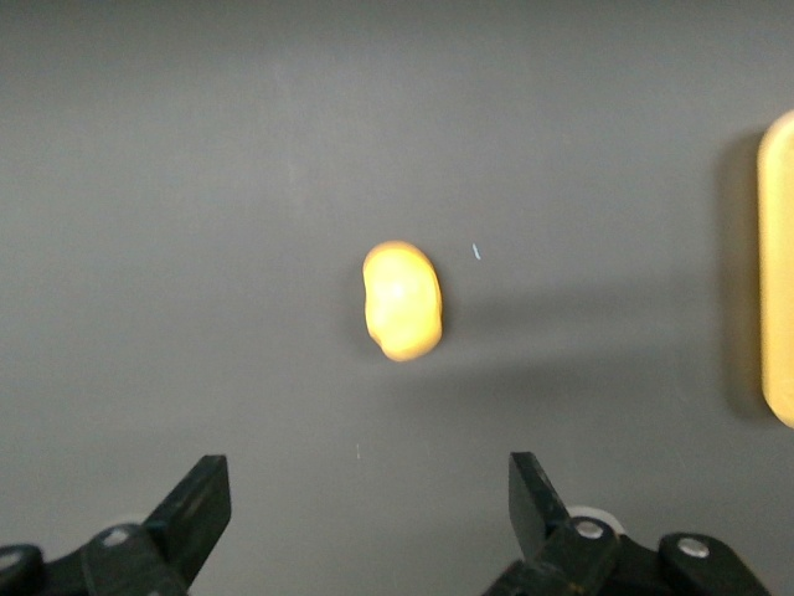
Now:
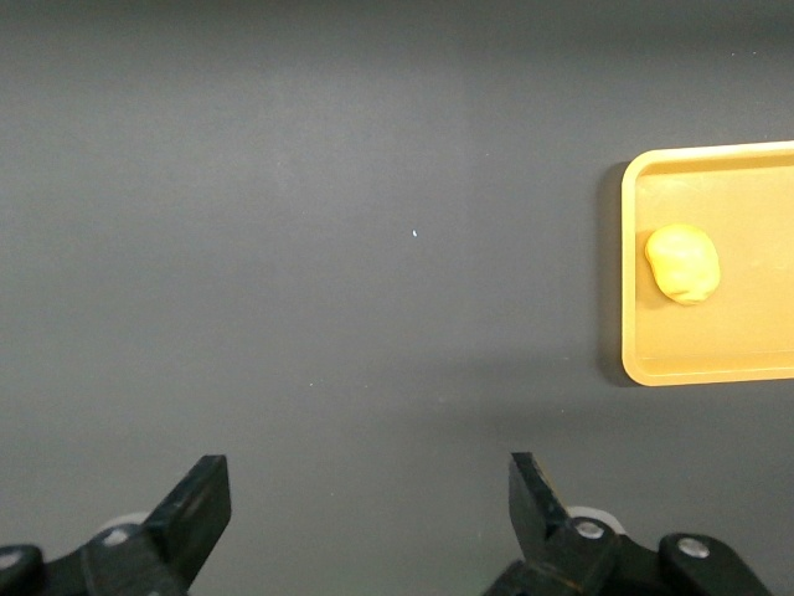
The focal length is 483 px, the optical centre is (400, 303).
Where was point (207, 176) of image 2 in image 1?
[203, 203]
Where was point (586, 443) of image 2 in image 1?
[714, 497]
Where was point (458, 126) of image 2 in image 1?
[524, 103]
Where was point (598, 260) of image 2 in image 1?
[722, 263]
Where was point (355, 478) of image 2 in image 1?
[423, 558]
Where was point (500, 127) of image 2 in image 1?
[581, 99]
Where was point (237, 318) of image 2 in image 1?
[259, 377]
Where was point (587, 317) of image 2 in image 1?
[710, 338]
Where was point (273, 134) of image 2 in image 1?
[281, 140]
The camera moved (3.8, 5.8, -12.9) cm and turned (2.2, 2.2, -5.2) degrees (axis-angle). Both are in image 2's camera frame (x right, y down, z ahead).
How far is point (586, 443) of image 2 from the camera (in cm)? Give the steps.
Match in image 1: (714, 497)
Lens distortion: small
With the camera's turn undone = (714, 497) rotated by (-2.2, -2.2, 5.2) degrees = (674, 541)
Parallax in y = 541 - 443 = 98 px
Pixels from centre = 541 - 303 = 238 px
Depth = (focal length * move down - pixels from centre * move ahead) / parallax = (483 * 5.8 - 238 * (-12.9)) / 98 = (2801.4 - (-3070.2)) / 98 = 5871.6 / 98 = 59.9 cm
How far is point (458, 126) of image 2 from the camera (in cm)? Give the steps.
Match in image 1: (524, 103)
Lens distortion: small
With the camera's turn undone = (524, 103) rotated by (-2.2, -2.2, 5.2) degrees = (519, 137)
Parallax in x = 519 - 458 = 61 px
Pixels from centre = 519 - 400 = 119 px
Depth = (focal length * move right - pixels from centre * move ahead) / parallax = (483 * 3.8 - 119 * (-12.9)) / 61 = (1835.4 - (-1535.1)) / 61 = 3370.5 / 61 = 55.3 cm
